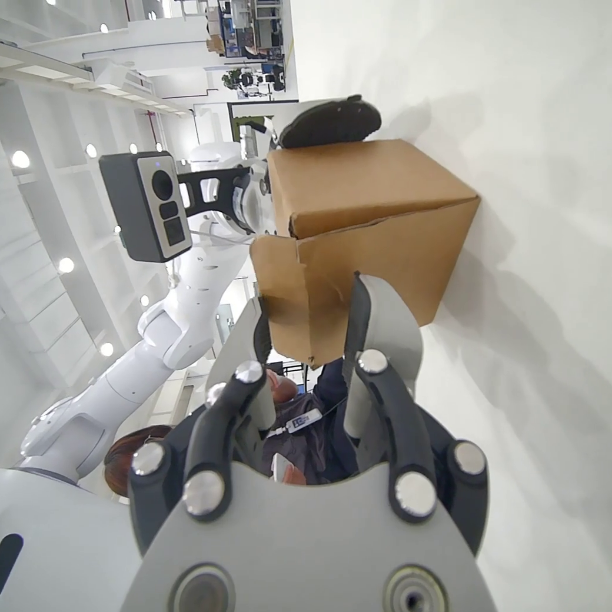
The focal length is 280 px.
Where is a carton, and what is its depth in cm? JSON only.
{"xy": [376, 208], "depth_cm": 10.5}
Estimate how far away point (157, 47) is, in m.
4.257
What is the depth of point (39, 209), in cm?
377.8
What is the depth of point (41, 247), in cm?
368.9
